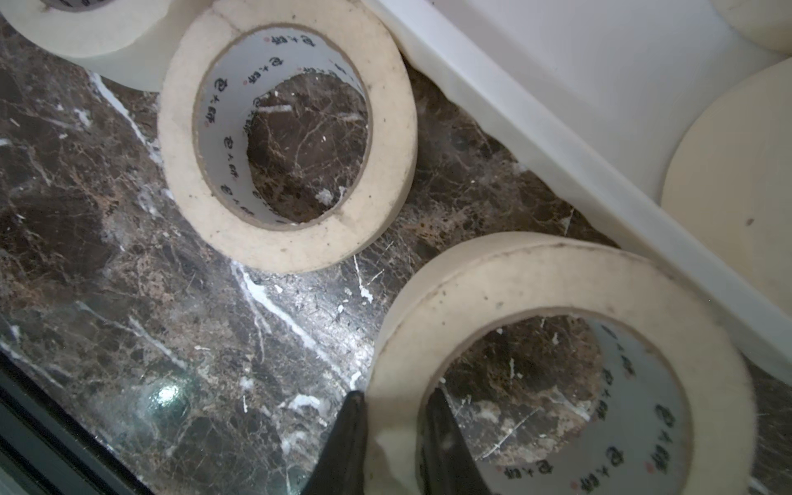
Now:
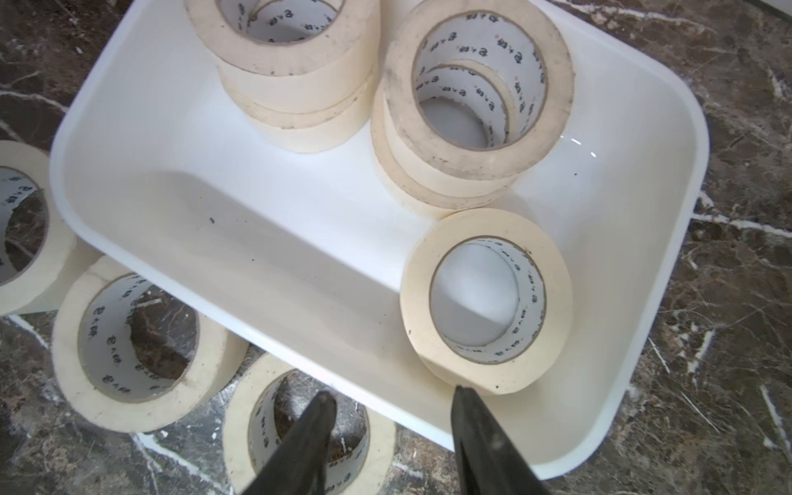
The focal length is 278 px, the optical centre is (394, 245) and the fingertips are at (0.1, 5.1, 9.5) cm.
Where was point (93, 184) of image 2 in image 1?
out of view
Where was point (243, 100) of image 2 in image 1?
out of view
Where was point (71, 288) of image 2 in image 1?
[185, 35]
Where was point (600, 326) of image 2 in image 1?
out of view
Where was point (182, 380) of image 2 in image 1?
[336, 214]
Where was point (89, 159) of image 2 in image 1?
out of view
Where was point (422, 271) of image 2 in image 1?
out of view
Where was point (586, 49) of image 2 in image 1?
out of view
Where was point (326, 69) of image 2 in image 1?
out of view
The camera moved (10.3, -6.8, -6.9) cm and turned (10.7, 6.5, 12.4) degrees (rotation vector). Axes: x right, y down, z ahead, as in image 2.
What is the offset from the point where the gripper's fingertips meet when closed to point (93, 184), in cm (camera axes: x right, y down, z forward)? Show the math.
Same point in image 1: out of view, so can't triangulate
Depth ~ 17.0 cm
Right of the camera ~ -18.5 cm
Down from the camera ~ -3.5 cm
Offset = (right, down, depth) - fingertips = (-18.5, -3.5, 17.0) - (0.1, 5.1, 9.5) = (-18.6, -8.6, 7.5) cm
Is that point where the fingertips would close? no
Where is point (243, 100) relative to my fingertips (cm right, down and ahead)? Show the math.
Same point in image 1: out of view, so can't triangulate
Depth ~ 19.1 cm
Right of the camera ~ -10.4 cm
Down from the camera ~ -9.3 cm
Offset = (right, down, depth) - fingertips = (-10.4, -9.3, 19.1) - (0.1, 5.1, 9.5) = (-10.5, -14.4, 9.6) cm
Is that point where the fingertips would close? no
